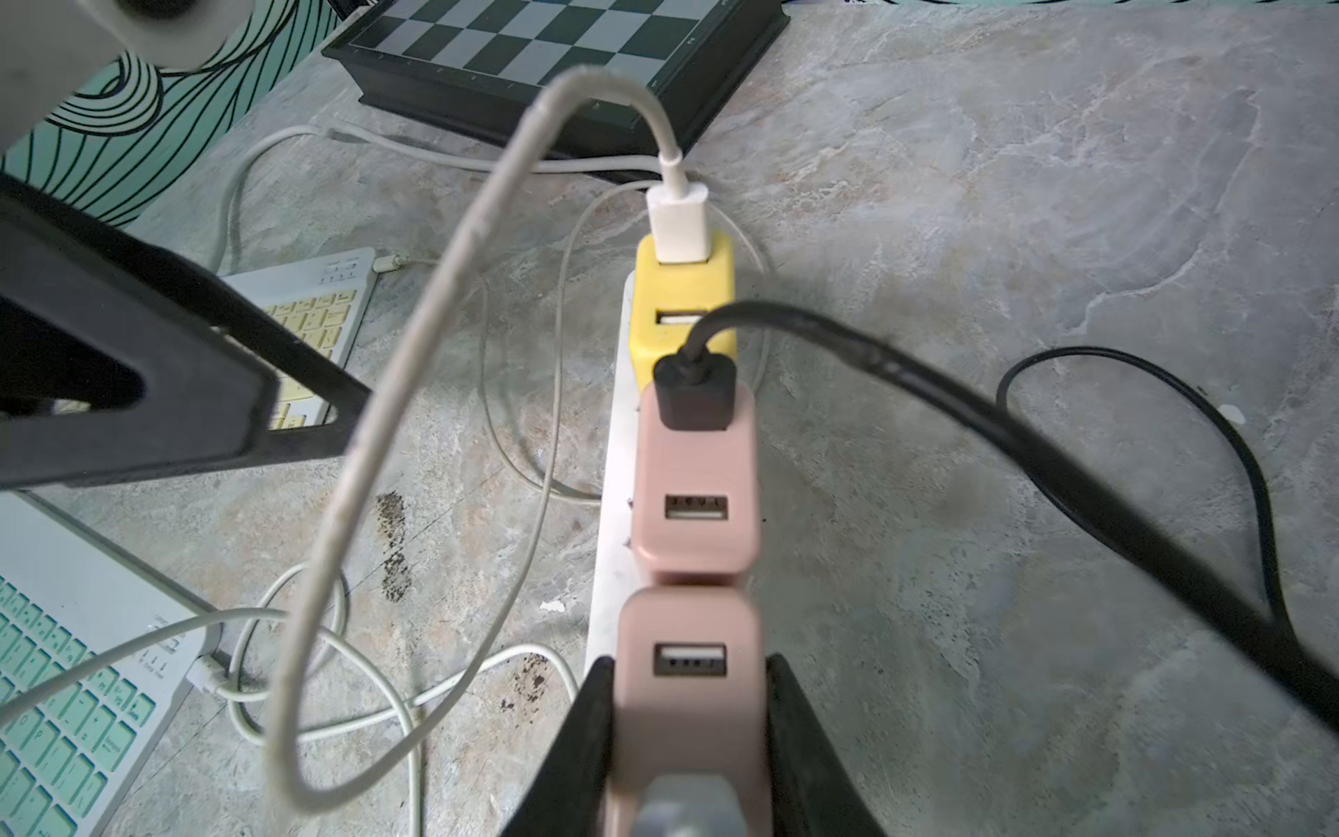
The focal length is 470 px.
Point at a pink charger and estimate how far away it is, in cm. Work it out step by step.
Position in the image: (687, 732)
Endpoints: (614, 712), (766, 712)
Size in the image = 766 - 614 = 152 px
Actual size ~ 2.6 cm
Distance from the camera = focal length * actual size / size in the image = 470 * 2.6 / 152 = 8.0 cm
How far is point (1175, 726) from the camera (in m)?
0.143
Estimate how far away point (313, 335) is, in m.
0.308
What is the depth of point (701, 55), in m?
0.286
